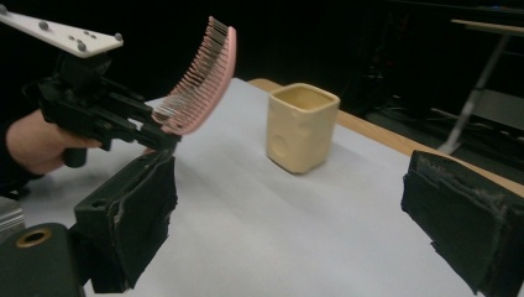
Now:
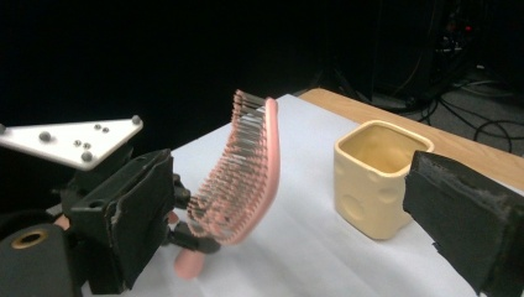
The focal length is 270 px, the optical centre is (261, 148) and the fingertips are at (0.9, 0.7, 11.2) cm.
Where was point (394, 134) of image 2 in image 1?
[315, 94]
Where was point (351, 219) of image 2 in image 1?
[277, 158]
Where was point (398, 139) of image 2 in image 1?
[317, 98]
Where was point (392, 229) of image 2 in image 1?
[307, 163]
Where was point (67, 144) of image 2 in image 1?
[62, 36]
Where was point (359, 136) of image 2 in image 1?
[289, 93]
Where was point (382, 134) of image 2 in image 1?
[306, 95]
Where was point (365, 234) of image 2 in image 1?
[287, 170]
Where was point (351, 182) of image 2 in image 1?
[279, 122]
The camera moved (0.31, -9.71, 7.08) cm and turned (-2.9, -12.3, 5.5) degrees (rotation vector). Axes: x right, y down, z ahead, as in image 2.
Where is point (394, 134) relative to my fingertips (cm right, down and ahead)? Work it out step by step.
In image 1: (315, 94)
Lens distortion: small
Without the rotation = (315, 94) rotated by (2.9, 12.3, -5.5) degrees = (373, 67)
Shift in y = 67 - 134 = -67 px
Pixels from centre = 67 - 148 = -81 px
Depth = (focal length * move down - pixels from centre * move ahead) / shift = (270 * (-9.71) - (-81) * 7.08) / (-67) = (-2621.7 - (-573.48)) / (-67) = -2048.22 / (-67) = 30.6 cm
Right of the camera = (x - centre x) * depth / focal length = (394 - 261) * 30.6 / 270 = 15.1 cm
Down from the camera = (y - centre y) * depth / focal length = (134 - 148) * 30.6 / 270 = -1.6 cm
Offset = (right, down, depth) - fingertips = (15.1, -1.6, 30.6) - (0.9, 0.7, 11.2) = (14.2, -2.3, 19.4) cm
If I closed now, would that point be between the fingertips? no
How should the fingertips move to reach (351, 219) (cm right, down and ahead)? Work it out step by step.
In image 1: (277, 158)
Lens distortion: small
Without the rotation = (277, 158) rotated by (2.9, 12.3, -5.5) degrees = (337, 140)
Shift in y = 140 - 219 = -79 px
Pixels from centre = 140 - 148 = -8 px
Depth = (focal length * move down - pixels from centre * move ahead) / shift = (270 * (-9.71) - (-8) * 7.08) / (-79) = (-2621.7 - (-56.64)) / (-79) = -2565.06 / (-79) = 32.5 cm
Right of the camera = (x - centre x) * depth / focal length = (351 - 261) * 32.5 / 270 = 10.8 cm
Down from the camera = (y - centre y) * depth / focal length = (219 - 148) * 32.5 / 270 = 8.5 cm
Offset = (right, down, depth) - fingertips = (10.8, 8.5, 32.5) - (0.9, 0.7, 11.2) = (9.9, 7.8, 21.3) cm
If I closed now, would that point be between the fingertips? no
